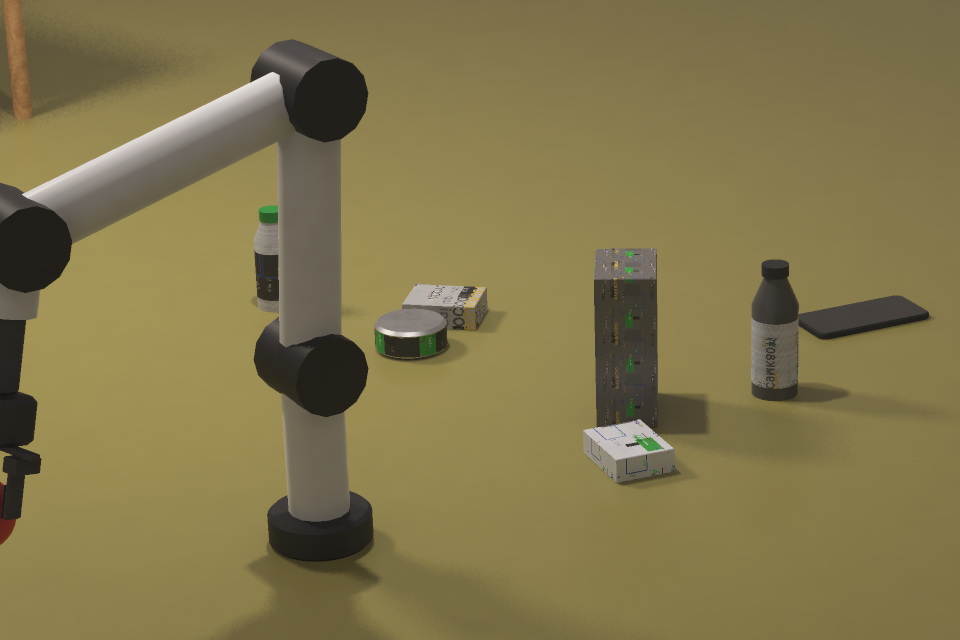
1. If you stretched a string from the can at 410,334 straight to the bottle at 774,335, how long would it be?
It comes to 0.44 meters.
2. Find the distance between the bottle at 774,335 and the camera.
2.91 meters or so.
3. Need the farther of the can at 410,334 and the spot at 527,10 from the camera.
My answer is the spot at 527,10.
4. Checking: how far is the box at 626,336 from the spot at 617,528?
approx 0.27 meters
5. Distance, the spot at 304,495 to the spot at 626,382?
Around 0.44 meters, point to point.
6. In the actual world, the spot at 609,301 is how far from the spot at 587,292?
0.45 meters or so.
